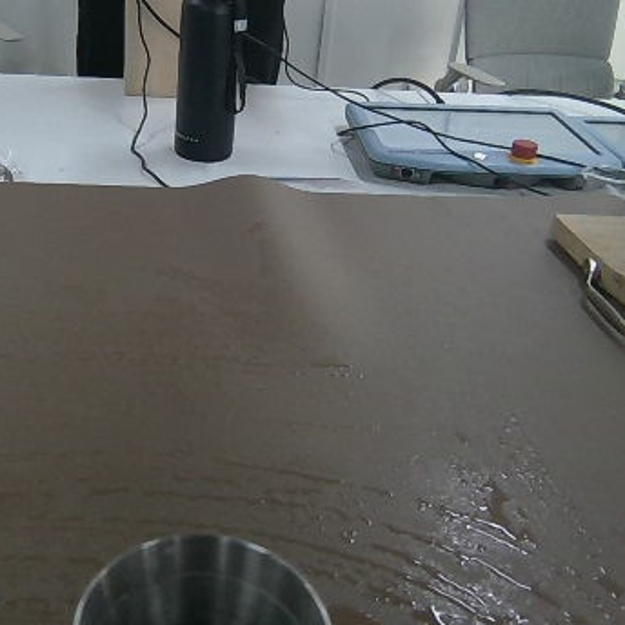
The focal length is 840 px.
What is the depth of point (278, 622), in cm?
16.9
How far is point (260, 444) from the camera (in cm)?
38.3
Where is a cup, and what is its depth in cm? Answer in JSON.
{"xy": [195, 615], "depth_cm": 17.7}
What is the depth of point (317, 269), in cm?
54.0
